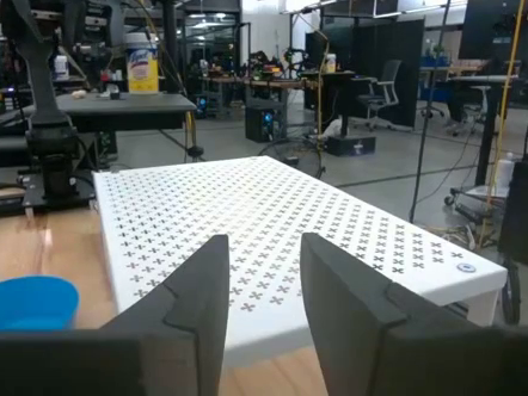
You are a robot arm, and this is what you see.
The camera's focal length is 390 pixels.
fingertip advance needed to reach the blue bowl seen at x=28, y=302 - 23.1 centimetres.
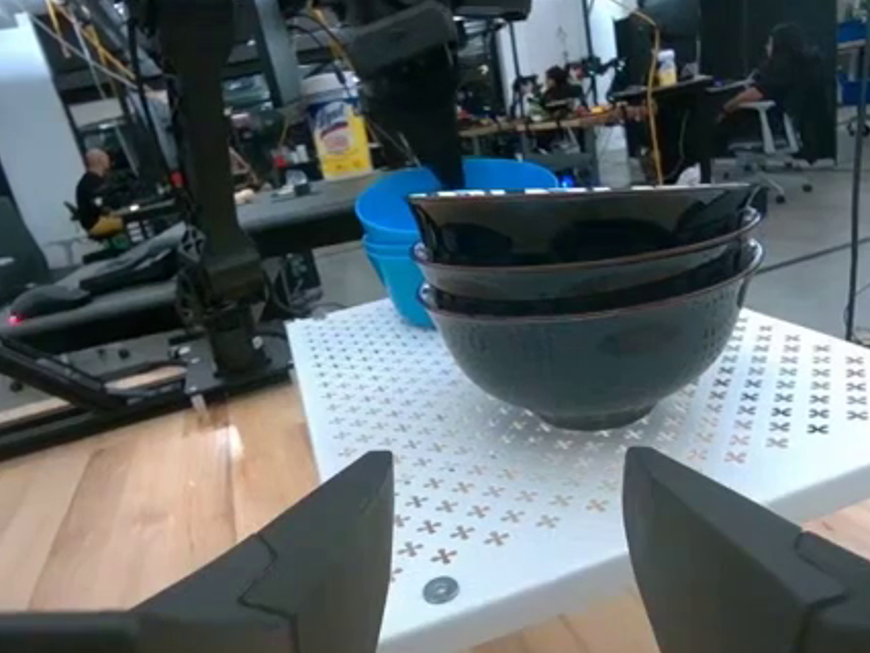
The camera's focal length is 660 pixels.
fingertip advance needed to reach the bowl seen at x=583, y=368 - 9.0 centimetres.
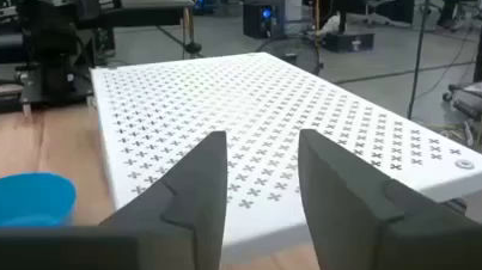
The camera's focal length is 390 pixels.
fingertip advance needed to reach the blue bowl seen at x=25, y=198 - 23.1 centimetres.
